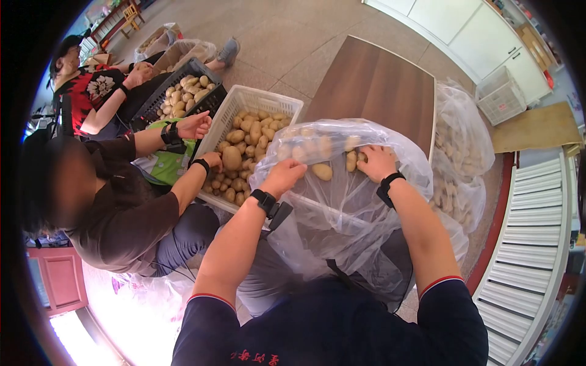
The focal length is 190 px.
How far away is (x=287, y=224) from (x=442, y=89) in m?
1.355

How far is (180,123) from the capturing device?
1.469ft

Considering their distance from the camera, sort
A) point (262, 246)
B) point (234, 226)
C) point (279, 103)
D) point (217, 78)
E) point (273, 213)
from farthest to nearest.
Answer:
point (217, 78) → point (279, 103) → point (262, 246) → point (273, 213) → point (234, 226)

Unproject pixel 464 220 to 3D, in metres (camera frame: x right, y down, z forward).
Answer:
(0.990, 0.182, 0.859)

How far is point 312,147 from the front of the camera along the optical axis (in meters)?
0.583

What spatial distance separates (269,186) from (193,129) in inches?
13.58

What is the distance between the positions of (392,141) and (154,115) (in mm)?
1129

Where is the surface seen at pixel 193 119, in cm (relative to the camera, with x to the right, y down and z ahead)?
(-34.2, -21.8, 46.0)

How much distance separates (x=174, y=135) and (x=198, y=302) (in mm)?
473

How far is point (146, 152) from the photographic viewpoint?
434 millimetres

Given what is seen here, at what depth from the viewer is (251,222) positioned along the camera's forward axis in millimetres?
357

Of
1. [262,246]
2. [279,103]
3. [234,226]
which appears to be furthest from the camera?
[279,103]

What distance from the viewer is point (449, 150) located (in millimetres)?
812

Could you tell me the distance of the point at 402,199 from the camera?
416mm

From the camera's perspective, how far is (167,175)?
0.542m

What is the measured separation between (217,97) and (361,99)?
2.030 ft

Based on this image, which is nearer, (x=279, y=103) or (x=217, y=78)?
(x=279, y=103)

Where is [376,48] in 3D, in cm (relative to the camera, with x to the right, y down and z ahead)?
(35.6, -73.4, 70.5)

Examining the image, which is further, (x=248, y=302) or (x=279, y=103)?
(x=279, y=103)

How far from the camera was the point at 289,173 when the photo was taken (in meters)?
0.431

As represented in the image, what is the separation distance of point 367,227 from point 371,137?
291mm

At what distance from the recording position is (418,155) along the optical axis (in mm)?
442
